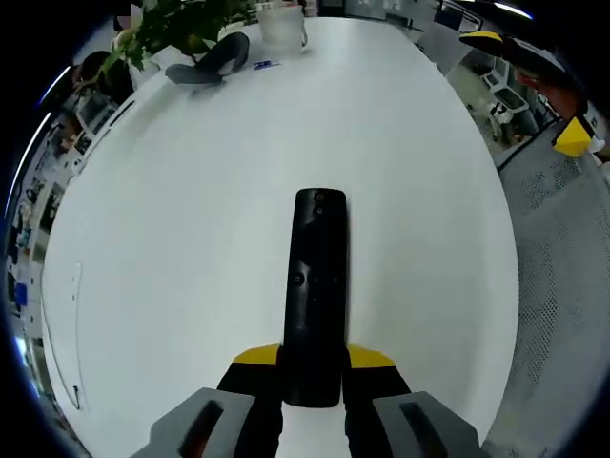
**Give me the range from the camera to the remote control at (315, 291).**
4.5 inches.

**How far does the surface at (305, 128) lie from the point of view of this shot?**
7.5 inches.

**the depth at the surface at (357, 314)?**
5.3 inches.

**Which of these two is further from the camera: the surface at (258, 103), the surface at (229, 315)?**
The surface at (258, 103).

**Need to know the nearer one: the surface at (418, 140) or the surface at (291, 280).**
The surface at (291, 280).

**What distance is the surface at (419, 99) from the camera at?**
8.4 inches.

